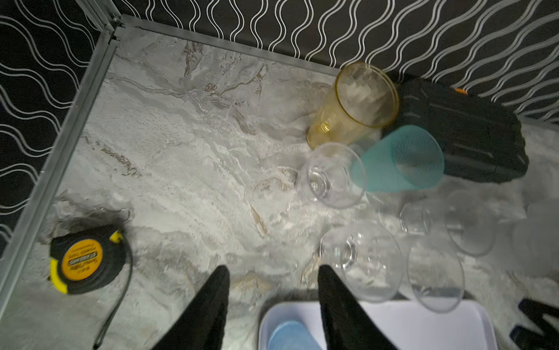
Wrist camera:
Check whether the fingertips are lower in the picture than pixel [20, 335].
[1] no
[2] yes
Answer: [1]
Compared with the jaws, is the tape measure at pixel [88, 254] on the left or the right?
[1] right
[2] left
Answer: [2]
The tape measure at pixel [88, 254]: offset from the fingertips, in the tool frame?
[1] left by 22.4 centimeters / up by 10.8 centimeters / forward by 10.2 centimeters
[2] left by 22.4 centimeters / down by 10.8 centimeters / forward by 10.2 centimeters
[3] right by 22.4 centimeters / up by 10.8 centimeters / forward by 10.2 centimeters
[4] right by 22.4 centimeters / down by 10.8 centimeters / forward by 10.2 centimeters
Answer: [2]
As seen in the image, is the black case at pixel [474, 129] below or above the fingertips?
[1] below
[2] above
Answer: [2]
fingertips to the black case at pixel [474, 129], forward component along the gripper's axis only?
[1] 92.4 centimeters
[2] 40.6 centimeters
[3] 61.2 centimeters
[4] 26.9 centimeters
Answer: [4]
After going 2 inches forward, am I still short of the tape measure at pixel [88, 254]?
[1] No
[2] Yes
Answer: [2]
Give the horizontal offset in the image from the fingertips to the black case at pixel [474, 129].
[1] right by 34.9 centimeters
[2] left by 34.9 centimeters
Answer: [1]
